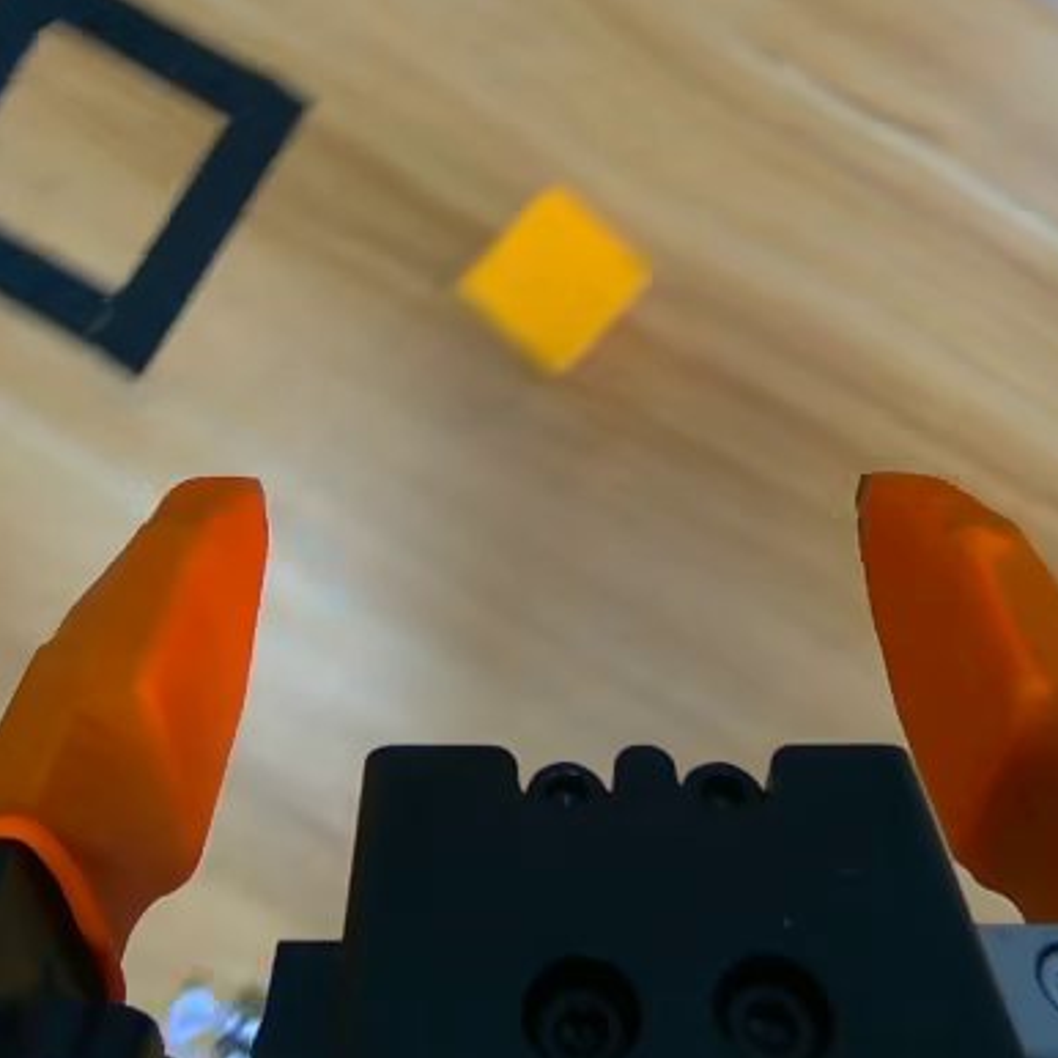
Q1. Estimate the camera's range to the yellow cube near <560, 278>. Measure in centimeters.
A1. 29.8 cm

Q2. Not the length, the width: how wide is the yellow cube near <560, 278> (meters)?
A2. 0.039 m

